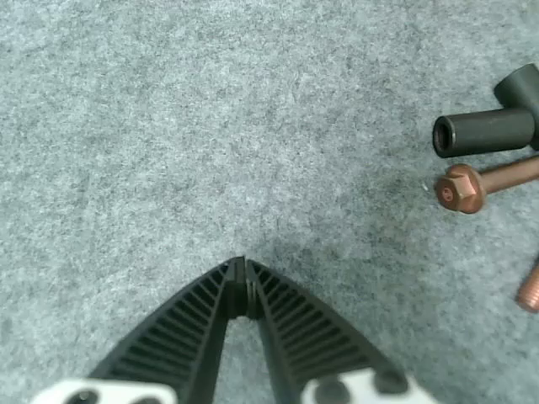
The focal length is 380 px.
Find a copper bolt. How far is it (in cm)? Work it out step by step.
Pixel: (463, 189)
Endpoints: (436, 191), (524, 183)
Apparent size = √((524 - 436)² + (191 - 183)²) = 88 px
True size ≈ 3.6 cm
Distance from the camera = focal length × true size / apparent size = 380 × 3.6 / 88 = 15.5 cm
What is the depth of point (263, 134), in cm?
17.3
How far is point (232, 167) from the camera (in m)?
0.169
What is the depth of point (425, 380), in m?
0.144
